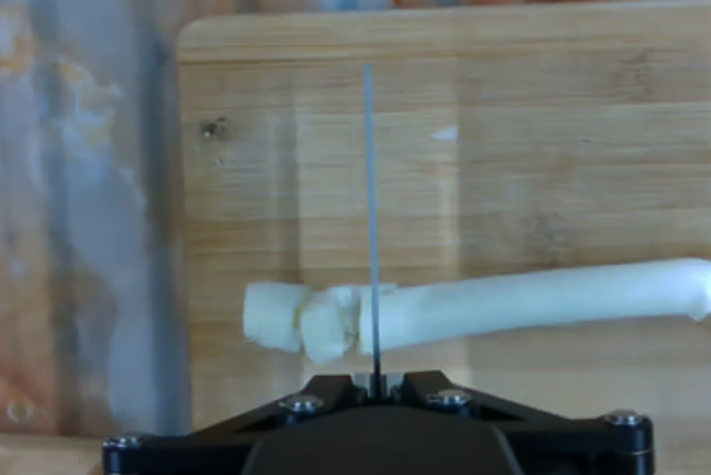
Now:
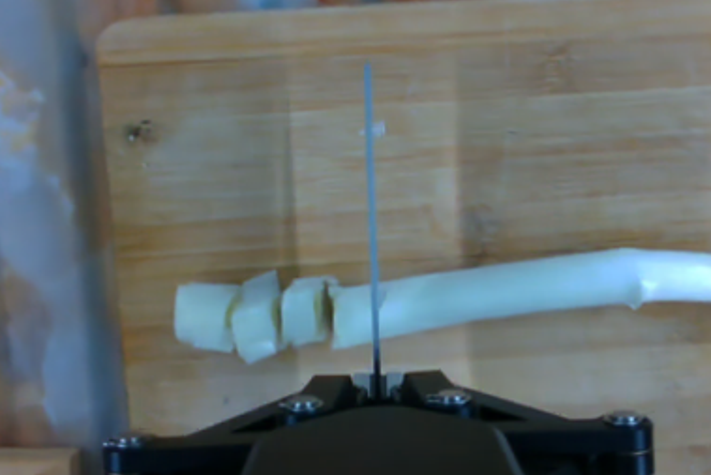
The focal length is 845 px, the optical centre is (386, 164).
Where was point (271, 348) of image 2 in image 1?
[338, 348]
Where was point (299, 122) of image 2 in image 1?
[372, 124]
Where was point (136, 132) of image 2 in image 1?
[211, 129]
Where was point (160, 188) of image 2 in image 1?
[233, 185]
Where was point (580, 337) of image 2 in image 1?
[649, 350]
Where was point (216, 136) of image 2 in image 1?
[290, 135]
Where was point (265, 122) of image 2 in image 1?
[339, 123]
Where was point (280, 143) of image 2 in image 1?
[353, 144]
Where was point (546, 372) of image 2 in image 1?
[614, 385]
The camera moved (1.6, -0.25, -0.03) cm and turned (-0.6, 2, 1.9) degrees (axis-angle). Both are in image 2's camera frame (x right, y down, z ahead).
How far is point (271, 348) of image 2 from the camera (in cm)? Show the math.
In image 1: (338, 348)
Lens distortion: small
Corrected for the turn = (338, 348) rotated by (0.6, -2, -1.9) degrees = (314, 341)
Disparity in x = 314 - 271 = 43 px
Pixels from centre = 314 - 386 = -72 px
Depth = (focal length * move right - pixels from centre * move ahead) / disparity = (845 * 1.6 - (-72) * (-0.03)) / 43 = (1352 - 2.16) / 43 = 1349.84 / 43 = 31.4 cm
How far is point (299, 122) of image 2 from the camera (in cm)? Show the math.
In image 1: (372, 124)
Lens distortion: small
Corrected for the turn = (372, 124) rotated by (0.6, -2, -1.9) degrees = (341, 116)
Disparity in x = 341 - 299 = 42 px
Pixels from centre = 341 - 386 = -45 px
Depth = (focal length * move right - pixels from centre * move ahead) / disparity = (845 * 1.6 - (-45) * (-0.03)) / 42 = (1352 - 1.35) / 42 = 1350.65 / 42 = 32.2 cm
